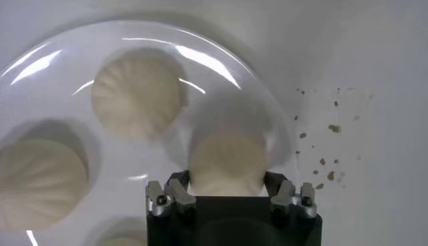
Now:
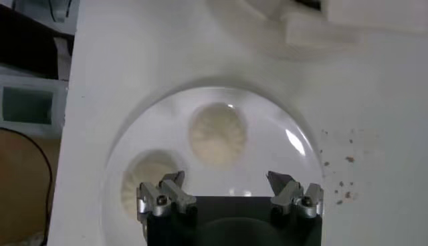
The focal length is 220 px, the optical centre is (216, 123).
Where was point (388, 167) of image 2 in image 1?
[384, 138]
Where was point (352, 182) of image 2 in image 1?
[336, 160]
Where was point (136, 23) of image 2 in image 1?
out of view
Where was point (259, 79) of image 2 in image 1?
[206, 17]
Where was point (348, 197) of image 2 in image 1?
[331, 179]
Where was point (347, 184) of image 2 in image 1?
[330, 162]
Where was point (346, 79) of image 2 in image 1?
[330, 18]
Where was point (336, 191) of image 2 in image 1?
[315, 171]
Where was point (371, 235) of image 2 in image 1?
[360, 227]
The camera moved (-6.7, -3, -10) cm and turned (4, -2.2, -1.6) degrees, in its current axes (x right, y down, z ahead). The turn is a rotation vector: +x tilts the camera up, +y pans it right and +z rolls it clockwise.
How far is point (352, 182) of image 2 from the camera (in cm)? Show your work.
In image 1: (336, 160)
Lens distortion: small
Without the rotation = (336, 160) rotated by (-4, 2.2, 1.6) degrees = (348, 181)
Shift in x = 348 - 352 = -4 px, too small to triangulate
Estimated depth ≈ 35.3 cm
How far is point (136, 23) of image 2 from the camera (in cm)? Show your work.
In image 1: out of view, so can't triangulate
Estimated depth ≈ 33.8 cm
